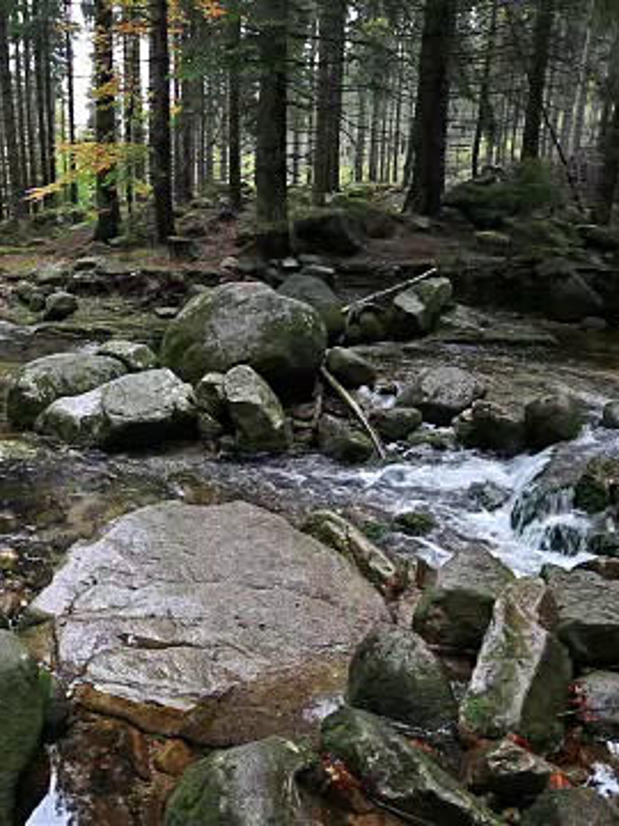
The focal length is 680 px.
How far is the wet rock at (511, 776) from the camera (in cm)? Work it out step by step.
Opposite edges: (467, 772), (556, 772)
Physical size ≈ 34.0 cm
Size in pixels = 556 − 467 = 89 px
Depth = focal length × physical size ÷ size in pixels = 680 × 34.0 ÷ 89 = 259.8 cm
